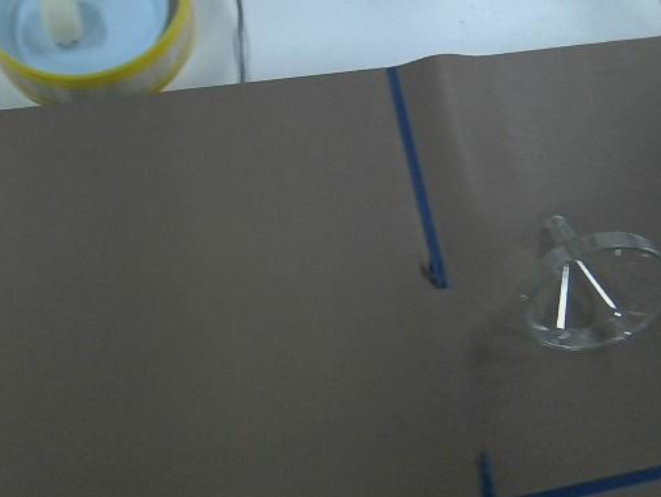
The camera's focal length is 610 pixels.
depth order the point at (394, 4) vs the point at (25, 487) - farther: The point at (394, 4).
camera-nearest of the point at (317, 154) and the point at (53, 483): The point at (53, 483).
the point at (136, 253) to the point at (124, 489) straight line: 179 mm.
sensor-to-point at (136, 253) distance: 497 mm.
